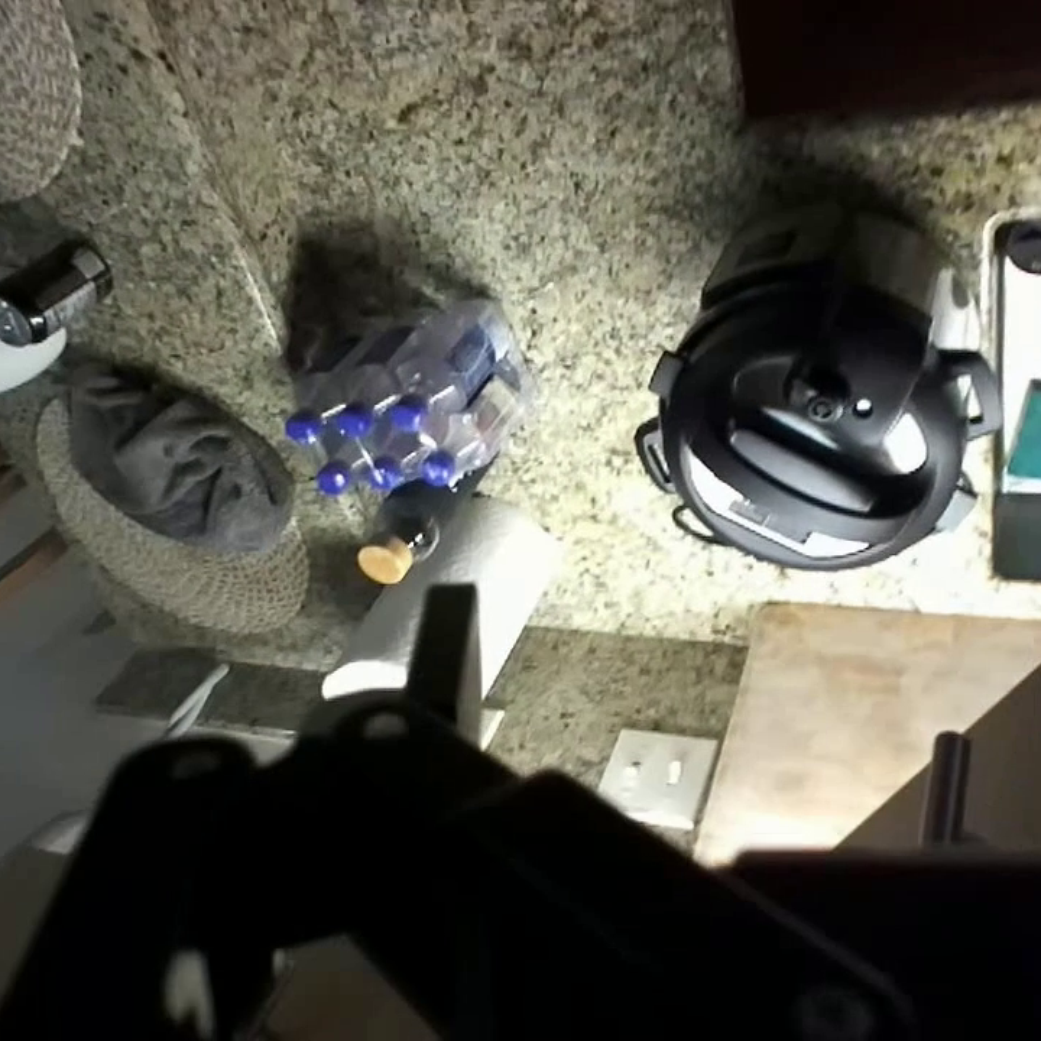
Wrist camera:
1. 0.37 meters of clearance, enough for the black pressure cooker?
Yep
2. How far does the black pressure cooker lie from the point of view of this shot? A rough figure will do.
I'd estimate 0.74 meters.
